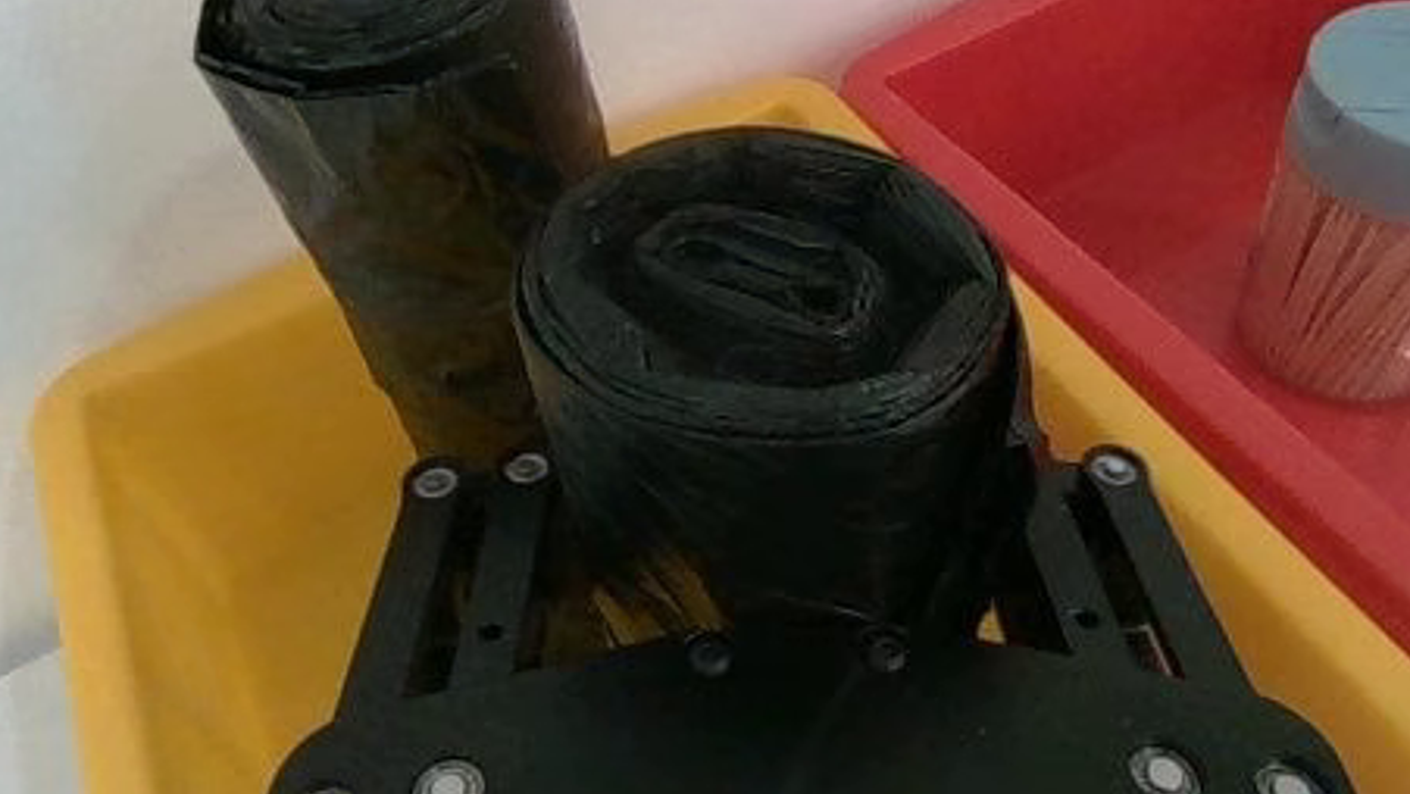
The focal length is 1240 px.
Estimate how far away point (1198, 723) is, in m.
0.110
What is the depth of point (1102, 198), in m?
0.353
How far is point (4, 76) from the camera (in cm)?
21.0
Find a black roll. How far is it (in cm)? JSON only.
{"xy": [392, 57], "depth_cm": 14.5}
